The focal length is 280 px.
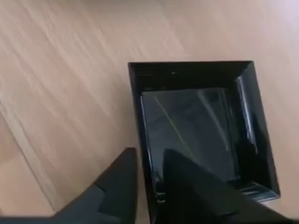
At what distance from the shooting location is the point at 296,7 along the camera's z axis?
18.2cm

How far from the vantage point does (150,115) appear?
0.119m

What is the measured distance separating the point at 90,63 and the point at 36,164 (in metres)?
0.050

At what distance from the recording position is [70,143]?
0.114 metres

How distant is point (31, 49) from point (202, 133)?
82mm

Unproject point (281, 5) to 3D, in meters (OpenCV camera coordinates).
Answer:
(0.079, -0.064, 0.177)

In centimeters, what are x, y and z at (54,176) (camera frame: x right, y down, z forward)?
(-3.9, 2.6, 10.9)

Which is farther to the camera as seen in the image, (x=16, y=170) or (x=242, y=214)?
(x=16, y=170)

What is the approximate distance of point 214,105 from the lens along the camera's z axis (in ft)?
0.425

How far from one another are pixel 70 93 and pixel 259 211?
86 mm

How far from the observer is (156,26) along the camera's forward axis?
140 millimetres

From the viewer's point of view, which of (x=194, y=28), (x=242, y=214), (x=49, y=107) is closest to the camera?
(x=242, y=214)

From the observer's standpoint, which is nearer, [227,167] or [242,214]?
[242,214]

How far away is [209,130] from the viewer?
126 mm

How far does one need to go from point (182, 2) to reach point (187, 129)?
7.1cm

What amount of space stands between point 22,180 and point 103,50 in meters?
0.165

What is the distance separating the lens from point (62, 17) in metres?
0.122

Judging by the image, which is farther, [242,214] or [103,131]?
[103,131]

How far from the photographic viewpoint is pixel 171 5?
146 mm

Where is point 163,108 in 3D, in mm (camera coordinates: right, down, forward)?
(5, -1, 121)

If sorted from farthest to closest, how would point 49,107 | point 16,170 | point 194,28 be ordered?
point 16,170
point 194,28
point 49,107

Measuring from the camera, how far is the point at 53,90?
115 millimetres

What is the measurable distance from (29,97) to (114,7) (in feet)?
0.195
